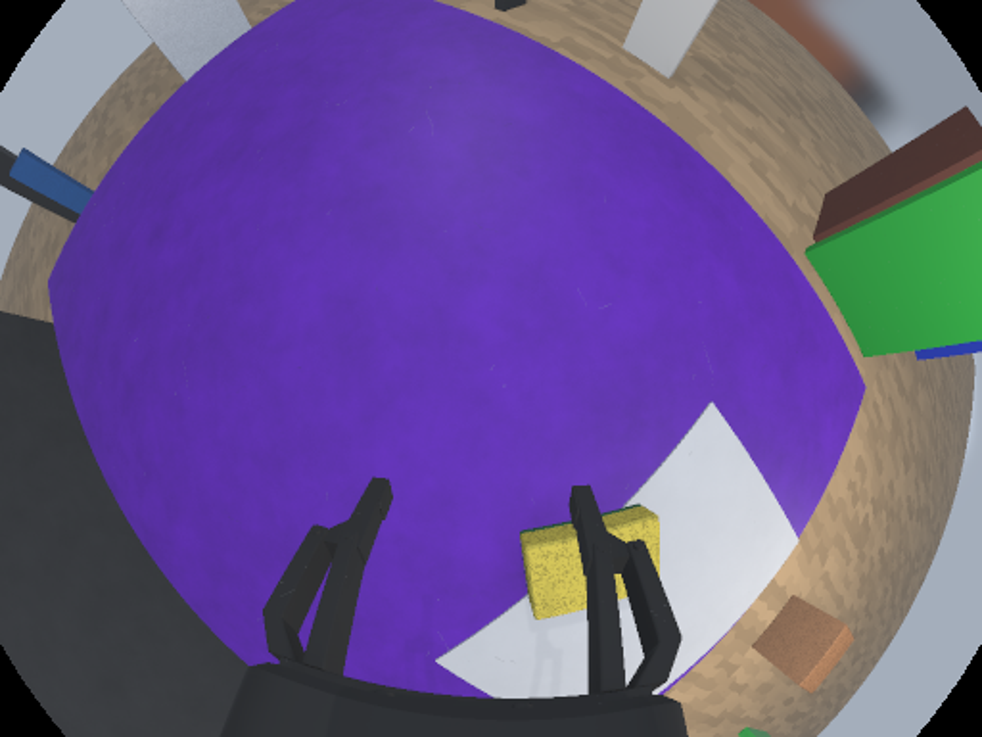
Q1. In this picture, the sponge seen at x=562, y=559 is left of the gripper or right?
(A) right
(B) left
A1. A

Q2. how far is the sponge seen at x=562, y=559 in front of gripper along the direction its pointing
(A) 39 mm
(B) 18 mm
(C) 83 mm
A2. A

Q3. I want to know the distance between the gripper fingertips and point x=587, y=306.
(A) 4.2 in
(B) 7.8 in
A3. B

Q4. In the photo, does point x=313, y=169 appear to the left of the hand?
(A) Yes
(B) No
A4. A

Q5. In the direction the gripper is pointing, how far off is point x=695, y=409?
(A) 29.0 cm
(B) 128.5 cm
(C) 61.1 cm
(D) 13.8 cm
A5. D

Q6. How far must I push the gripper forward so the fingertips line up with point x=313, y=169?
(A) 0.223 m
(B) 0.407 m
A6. A

